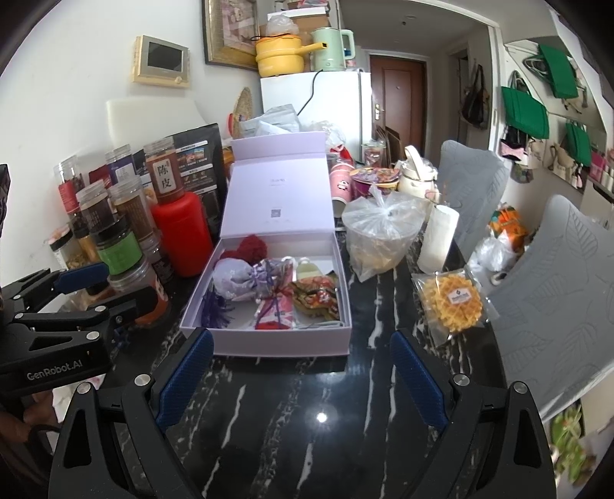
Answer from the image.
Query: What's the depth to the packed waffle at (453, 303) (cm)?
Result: 28.0 centimetres
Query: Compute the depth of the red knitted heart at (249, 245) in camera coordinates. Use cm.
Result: 39.7 centimetres
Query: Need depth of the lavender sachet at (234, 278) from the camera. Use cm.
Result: 31.2 centimetres
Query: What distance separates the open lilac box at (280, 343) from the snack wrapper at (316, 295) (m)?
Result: 0.083 metres
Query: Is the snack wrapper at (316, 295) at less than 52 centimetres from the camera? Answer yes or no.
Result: yes
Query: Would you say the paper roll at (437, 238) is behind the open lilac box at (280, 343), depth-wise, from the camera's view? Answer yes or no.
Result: yes
